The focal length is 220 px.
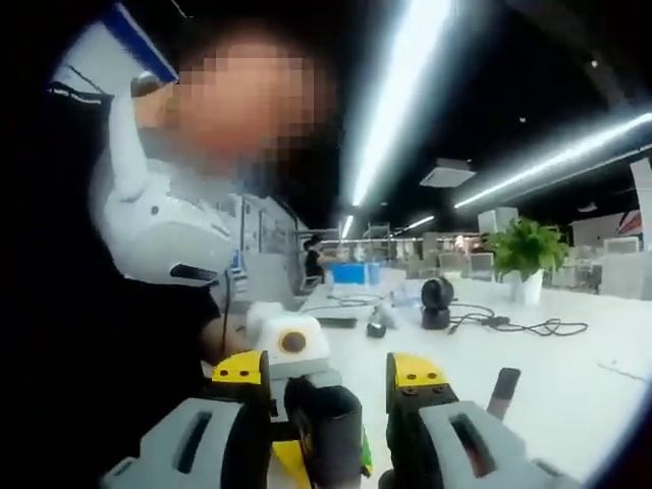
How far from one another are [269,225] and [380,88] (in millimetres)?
2980

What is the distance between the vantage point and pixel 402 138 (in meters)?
2.753

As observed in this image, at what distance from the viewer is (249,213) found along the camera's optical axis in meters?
3.031

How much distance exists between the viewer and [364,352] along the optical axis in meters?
0.409

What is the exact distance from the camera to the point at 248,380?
7.2 centimetres

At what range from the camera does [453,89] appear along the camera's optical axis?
160.8 centimetres

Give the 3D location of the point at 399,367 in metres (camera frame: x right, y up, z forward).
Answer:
(0.026, -0.048, 0.077)

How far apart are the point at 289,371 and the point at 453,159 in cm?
394.7

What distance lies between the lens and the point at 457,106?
186.2 cm

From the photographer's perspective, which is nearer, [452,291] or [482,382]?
[482,382]

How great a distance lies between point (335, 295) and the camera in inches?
42.76

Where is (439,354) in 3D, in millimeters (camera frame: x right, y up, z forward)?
(206, -204, 361)

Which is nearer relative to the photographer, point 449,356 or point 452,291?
point 449,356

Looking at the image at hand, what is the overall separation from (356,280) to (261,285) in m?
0.645

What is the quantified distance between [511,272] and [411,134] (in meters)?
2.744

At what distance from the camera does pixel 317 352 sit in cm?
19.7

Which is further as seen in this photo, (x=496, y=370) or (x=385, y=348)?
(x=385, y=348)
